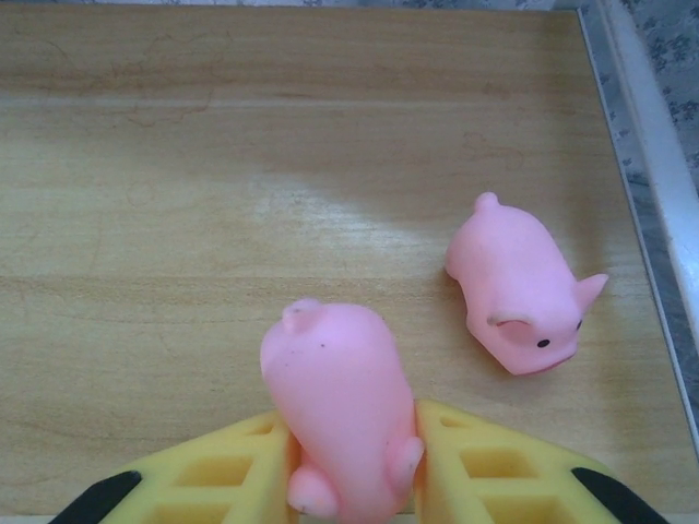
**Question:** Depth estimate for pixel (x=572, y=215), please.
Options: 14.4cm | 30.3cm
**Answer:** 14.4cm

**Question:** Which lies at a shorter distance from the camera: pixel (x=241, y=146) or pixel (x=157, y=335)?
Options: pixel (x=157, y=335) | pixel (x=241, y=146)
**Answer:** pixel (x=157, y=335)

**Question:** Please tell me the depth of pixel (x=465, y=42) as seen from the camera.
Options: 9.0cm | 17.3cm
**Answer:** 17.3cm

**Question:** What's the depth of pixel (x=629, y=477) in this frame?
Options: 21.1cm | 6.1cm | 11.4cm | 39.2cm
**Answer:** 11.4cm

